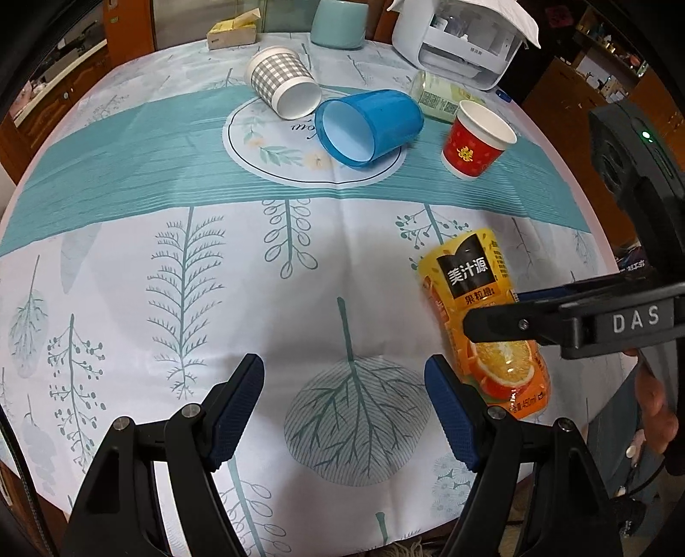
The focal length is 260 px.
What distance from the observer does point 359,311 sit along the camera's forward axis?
0.177 metres

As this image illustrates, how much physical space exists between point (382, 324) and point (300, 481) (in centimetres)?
11.8

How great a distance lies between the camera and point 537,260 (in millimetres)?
239

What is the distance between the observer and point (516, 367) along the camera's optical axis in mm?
122

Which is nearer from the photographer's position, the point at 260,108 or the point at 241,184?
the point at 241,184

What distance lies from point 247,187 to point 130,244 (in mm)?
110

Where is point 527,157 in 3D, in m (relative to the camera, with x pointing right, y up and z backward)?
(0.336, 0.238, -0.339)

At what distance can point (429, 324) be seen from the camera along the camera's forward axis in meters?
0.184

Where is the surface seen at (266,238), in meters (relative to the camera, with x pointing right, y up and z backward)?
(-0.054, 0.038, -0.185)

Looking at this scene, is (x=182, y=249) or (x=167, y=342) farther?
(x=182, y=249)

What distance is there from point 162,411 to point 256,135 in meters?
0.254

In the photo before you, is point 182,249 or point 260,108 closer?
point 182,249

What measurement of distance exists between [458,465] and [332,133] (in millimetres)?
299

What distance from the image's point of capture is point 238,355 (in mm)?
152

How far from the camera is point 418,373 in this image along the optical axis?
16.9 cm

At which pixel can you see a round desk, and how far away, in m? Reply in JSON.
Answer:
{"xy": [129, 266], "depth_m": 0.155}

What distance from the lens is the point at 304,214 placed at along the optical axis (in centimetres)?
19.8

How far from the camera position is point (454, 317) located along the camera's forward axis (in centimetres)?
15.4
